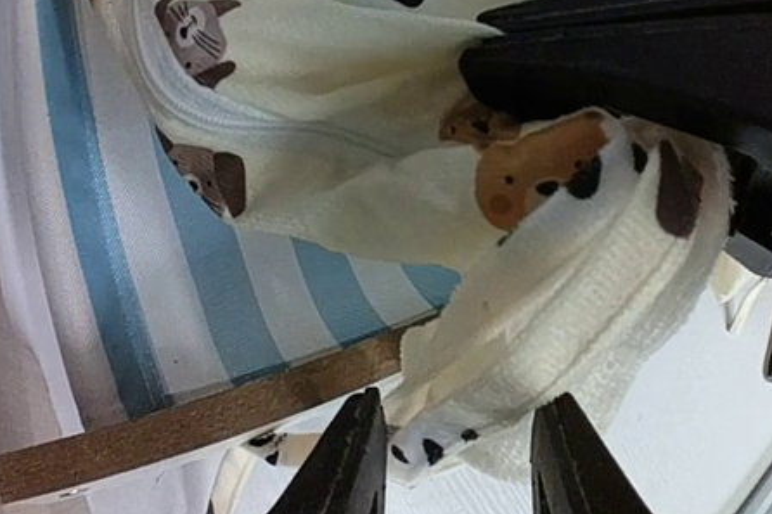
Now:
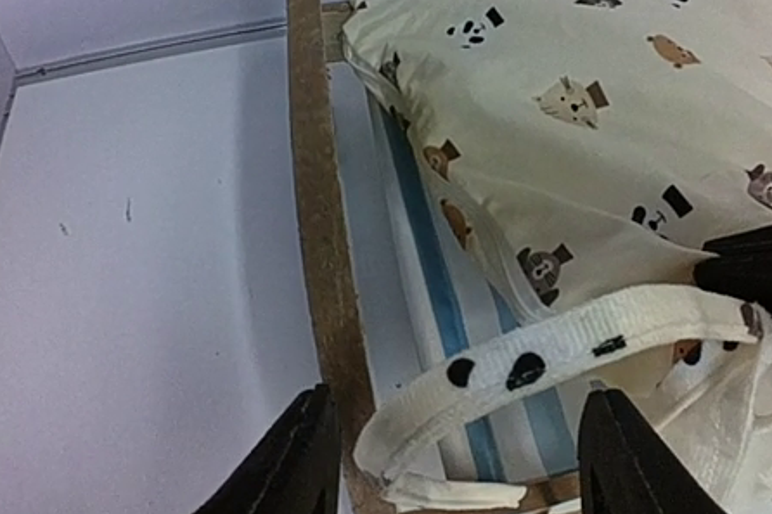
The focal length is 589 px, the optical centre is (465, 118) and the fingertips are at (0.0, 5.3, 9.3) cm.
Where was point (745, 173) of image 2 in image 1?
out of view
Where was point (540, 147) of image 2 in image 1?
out of view
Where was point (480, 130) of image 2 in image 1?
out of view
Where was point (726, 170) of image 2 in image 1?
out of view
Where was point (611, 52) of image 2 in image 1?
out of view
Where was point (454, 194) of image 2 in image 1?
out of view
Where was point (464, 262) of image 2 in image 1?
[98, 36]
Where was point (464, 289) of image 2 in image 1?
[100, 85]
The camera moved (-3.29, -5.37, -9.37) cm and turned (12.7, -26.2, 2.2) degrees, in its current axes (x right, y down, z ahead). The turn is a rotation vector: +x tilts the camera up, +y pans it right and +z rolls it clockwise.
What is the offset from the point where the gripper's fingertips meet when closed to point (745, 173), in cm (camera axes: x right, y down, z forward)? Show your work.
In image 1: out of view, so can't triangulate
Depth ≈ 22.7 cm
Right of the camera ≈ 11.7 cm
Down from the camera ≈ 2.3 cm
From the fingertips = (right, down, depth) − fingertips = (11.7, 2.3, 22.7) − (0.0, 5.3, 9.3) = (11.7, -3.0, 13.4) cm
Between the fingers? no
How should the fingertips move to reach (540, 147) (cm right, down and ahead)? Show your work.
In image 1: out of view, so can't triangulate
Depth ≈ 24.9 cm
Right of the camera = (x − centre x) × depth ÷ focal length = (540 − 465) × 24.9 ÷ 589 = 3.2 cm
Down from the camera = (y − centre y) × depth ÷ focal length = (147 − 118) × 24.9 ÷ 589 = 1.2 cm
From the fingertips = (right, down, depth) − fingertips = (3.2, 1.2, 24.9) − (0.0, 5.3, 9.3) = (3.2, -4.1, 15.6) cm
Between the fingers? no
